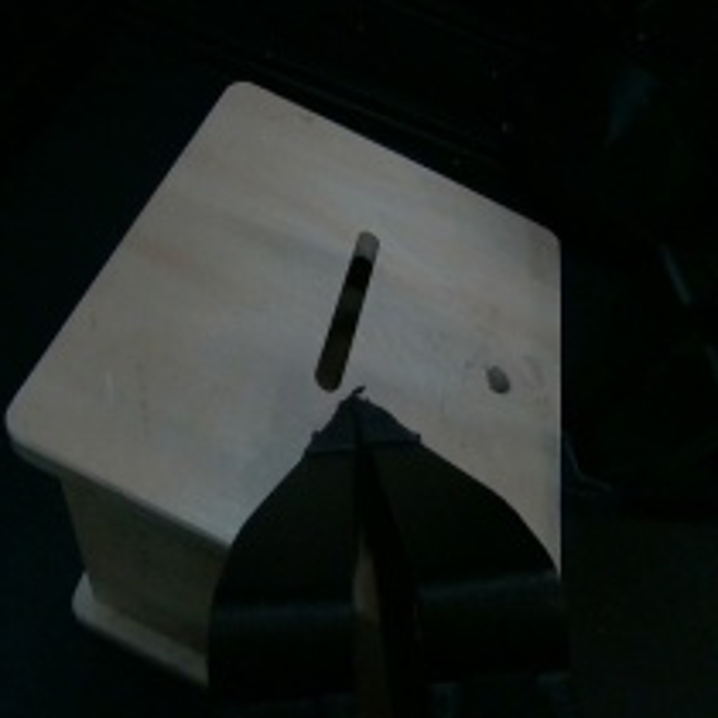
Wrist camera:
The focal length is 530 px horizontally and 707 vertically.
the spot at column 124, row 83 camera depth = 366 mm.
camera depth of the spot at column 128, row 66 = 376 mm.
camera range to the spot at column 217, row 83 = 396 mm.
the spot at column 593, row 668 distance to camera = 257 mm.
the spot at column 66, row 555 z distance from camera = 213 mm.
